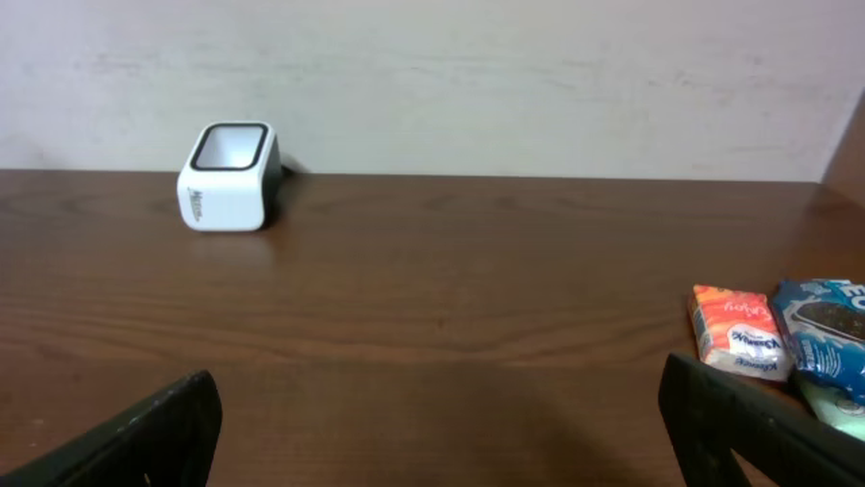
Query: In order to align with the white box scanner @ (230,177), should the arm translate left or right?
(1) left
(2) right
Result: 1
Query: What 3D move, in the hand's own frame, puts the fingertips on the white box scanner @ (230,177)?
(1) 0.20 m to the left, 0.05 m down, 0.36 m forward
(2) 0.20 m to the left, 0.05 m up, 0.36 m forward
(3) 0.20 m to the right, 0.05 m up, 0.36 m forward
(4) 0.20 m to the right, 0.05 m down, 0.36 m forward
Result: 1
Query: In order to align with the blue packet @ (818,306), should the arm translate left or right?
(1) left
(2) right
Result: 2
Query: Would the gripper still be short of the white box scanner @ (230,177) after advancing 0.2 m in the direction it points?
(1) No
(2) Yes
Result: 2
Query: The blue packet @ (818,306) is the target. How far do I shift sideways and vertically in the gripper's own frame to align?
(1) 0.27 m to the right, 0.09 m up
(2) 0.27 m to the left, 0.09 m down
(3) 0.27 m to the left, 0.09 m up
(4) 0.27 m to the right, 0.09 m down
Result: 4
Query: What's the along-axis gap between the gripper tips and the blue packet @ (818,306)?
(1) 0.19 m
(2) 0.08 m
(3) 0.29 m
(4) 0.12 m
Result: 1
